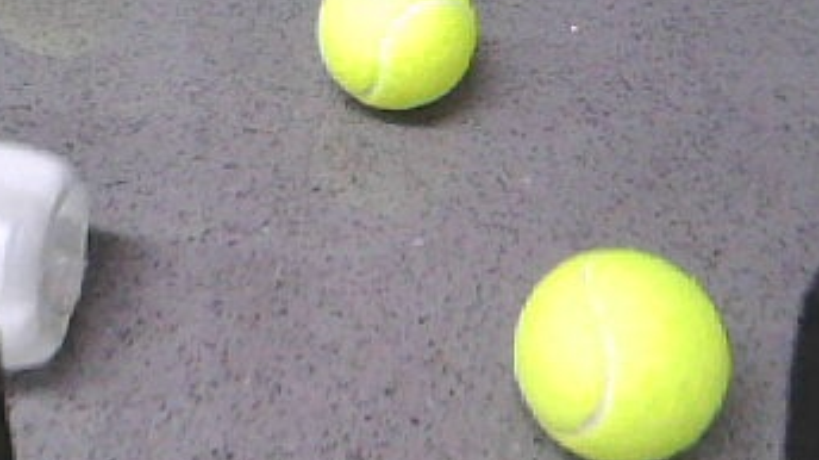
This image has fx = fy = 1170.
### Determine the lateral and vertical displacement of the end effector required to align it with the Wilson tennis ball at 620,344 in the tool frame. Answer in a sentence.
You'd move 6.8 cm to the right and 13.0 cm down.

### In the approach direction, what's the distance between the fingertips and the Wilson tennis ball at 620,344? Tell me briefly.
Close to 20.4 cm.

